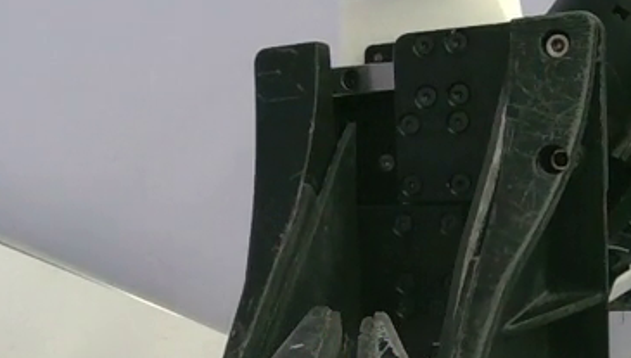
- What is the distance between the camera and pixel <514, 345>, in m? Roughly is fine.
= 0.18
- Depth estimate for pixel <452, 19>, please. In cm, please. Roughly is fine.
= 23
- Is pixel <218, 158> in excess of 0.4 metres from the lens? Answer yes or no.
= Yes
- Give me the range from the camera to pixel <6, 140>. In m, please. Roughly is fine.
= 0.79
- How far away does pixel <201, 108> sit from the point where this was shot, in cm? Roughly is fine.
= 75
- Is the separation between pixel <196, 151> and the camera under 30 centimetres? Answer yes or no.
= No
